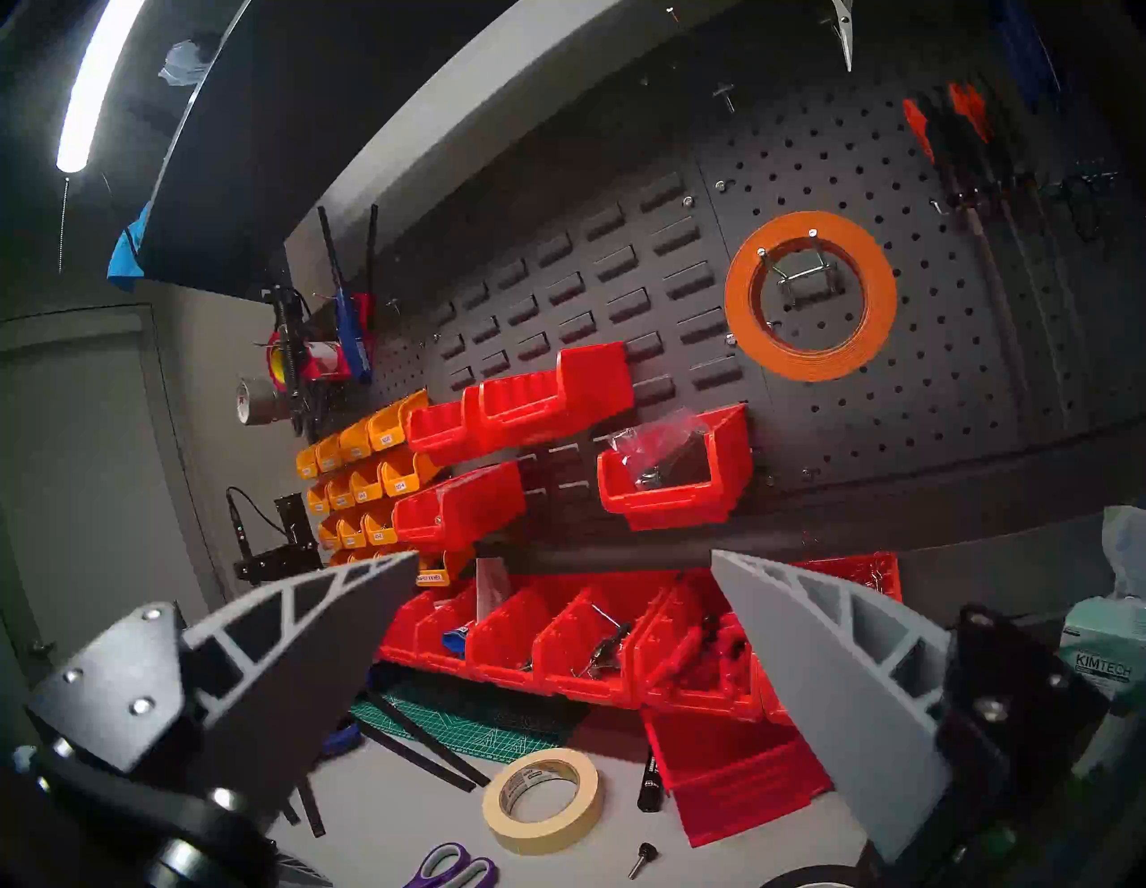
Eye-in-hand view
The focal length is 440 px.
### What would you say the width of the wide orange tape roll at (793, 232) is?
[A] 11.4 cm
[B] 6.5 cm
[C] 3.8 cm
[A]

